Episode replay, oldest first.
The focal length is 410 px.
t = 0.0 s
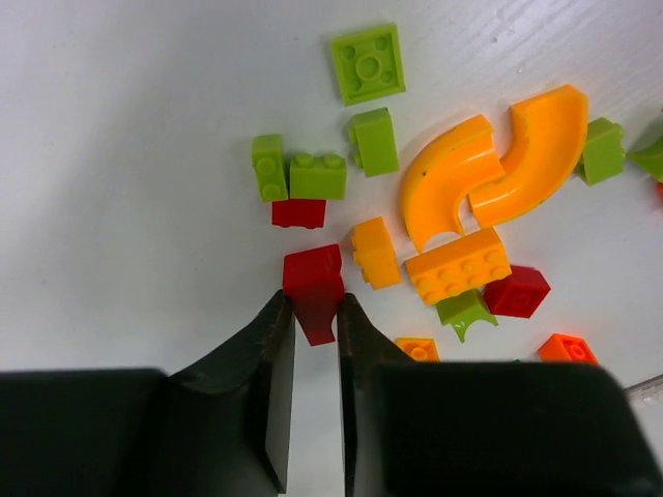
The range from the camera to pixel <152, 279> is fourteen centimetres.
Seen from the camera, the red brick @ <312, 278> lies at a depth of thirteen centimetres.
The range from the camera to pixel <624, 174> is twelve centimetres.
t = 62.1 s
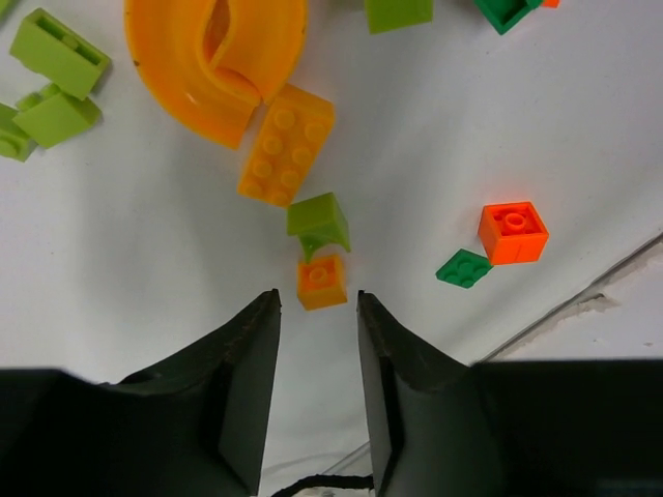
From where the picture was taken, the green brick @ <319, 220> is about twelve centimetres away.
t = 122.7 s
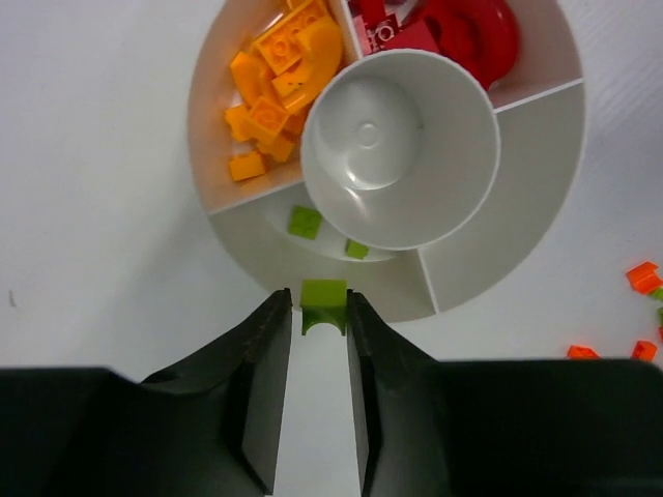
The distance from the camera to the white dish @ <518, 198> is eighteen centimetres.
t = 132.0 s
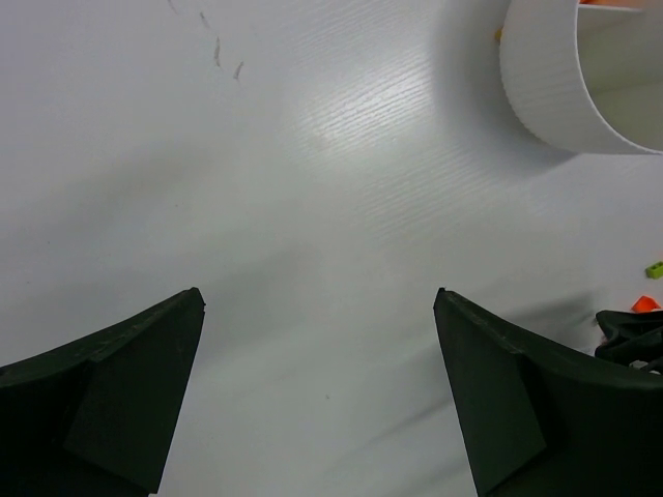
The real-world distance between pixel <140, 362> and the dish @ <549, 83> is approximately twenty-six centimetres.
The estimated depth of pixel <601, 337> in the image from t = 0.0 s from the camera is eighteen centimetres.
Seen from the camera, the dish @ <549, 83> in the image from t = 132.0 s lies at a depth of twenty-four centimetres.
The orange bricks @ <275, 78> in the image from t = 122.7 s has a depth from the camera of eighteen centimetres.
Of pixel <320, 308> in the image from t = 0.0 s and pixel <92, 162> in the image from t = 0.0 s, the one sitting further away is pixel <320, 308> in the image from t = 0.0 s.
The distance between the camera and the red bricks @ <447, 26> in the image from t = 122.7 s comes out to seventeen centimetres.
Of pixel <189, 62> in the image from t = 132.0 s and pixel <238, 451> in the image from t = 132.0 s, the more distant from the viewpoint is pixel <238, 451> in the image from t = 132.0 s.
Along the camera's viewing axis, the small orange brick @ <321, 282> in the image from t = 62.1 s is fourteen centimetres out.
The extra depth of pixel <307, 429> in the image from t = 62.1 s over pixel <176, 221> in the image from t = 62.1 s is fourteen centimetres.
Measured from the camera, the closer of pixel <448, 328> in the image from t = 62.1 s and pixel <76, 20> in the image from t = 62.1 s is pixel <76, 20> in the image from t = 62.1 s.
